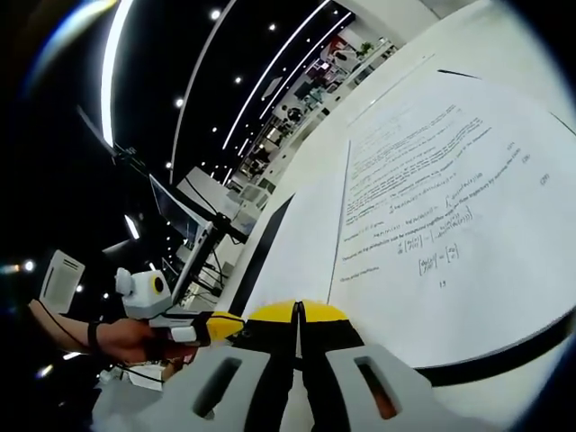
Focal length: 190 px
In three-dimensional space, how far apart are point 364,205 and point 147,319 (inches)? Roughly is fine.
11
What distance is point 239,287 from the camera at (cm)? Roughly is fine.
36
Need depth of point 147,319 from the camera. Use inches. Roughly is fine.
7
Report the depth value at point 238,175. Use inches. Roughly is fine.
208
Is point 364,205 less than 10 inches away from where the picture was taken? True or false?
True
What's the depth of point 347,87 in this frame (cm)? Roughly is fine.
175
